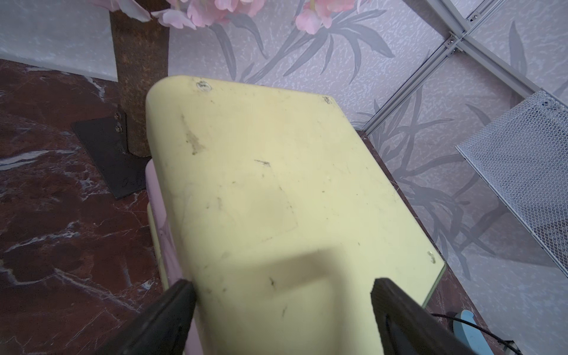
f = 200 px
find the forward offset of the dark base plate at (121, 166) from the fingertips along the gripper's axis
Use centimeters. Just the number. Answer: 21.4
How far does the dark base plate sit to either side of the jaws (centimeters)? Just the number. Positive means right. Answer: -24.6
